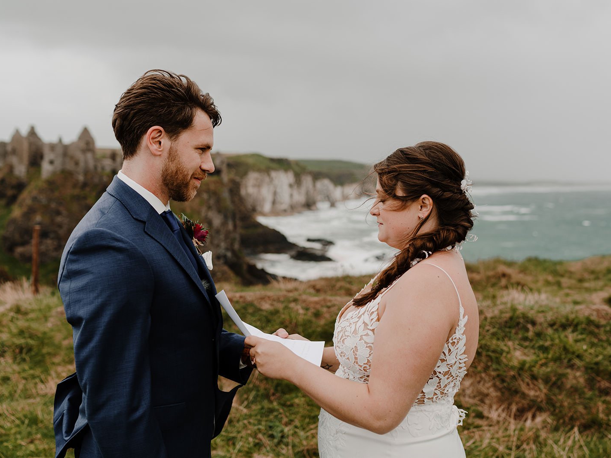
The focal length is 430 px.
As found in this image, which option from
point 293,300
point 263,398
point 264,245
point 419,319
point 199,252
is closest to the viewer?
point 419,319

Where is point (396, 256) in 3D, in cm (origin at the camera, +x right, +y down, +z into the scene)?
(48, 14, 228)

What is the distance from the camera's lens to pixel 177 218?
97.8 inches

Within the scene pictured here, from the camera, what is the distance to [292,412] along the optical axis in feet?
17.1

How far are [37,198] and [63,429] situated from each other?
6166cm

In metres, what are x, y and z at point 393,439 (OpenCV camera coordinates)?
(0.45, 1.08, 2.22)

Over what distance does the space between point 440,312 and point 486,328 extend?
523cm

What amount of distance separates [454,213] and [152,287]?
4.95ft

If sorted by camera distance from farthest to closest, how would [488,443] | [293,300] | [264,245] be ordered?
[264,245] → [293,300] → [488,443]

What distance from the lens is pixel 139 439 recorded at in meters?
1.81

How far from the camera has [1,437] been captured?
4.95m

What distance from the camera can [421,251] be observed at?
2138 millimetres

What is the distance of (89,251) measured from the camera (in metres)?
1.84

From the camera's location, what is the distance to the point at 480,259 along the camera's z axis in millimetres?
15593

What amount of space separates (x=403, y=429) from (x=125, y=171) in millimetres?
1914

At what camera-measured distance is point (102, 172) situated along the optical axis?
2326 inches

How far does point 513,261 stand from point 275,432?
12985mm

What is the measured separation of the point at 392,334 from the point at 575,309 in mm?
6536

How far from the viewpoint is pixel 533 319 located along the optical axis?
260 inches

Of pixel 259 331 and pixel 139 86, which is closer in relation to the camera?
pixel 139 86

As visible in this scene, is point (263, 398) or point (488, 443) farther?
point (263, 398)

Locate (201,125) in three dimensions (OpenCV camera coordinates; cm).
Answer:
(-53, -53, 222)
